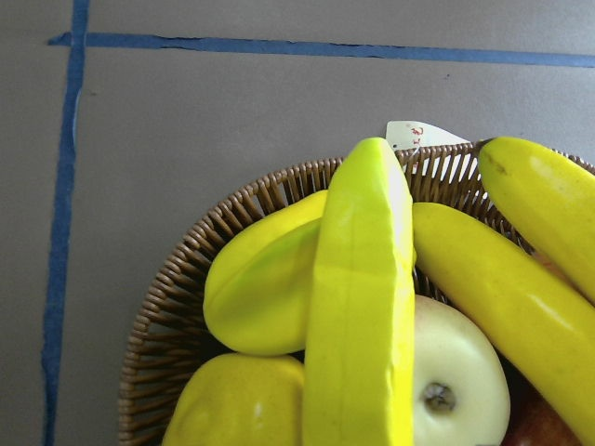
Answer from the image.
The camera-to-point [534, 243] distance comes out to 19cm.
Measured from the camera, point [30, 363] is 22cm away.
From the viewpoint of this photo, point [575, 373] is 16cm away.
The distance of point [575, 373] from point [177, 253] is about 17cm.
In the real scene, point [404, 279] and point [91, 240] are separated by 18cm, point to point.
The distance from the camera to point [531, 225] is 19cm.
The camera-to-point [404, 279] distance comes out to 15cm.
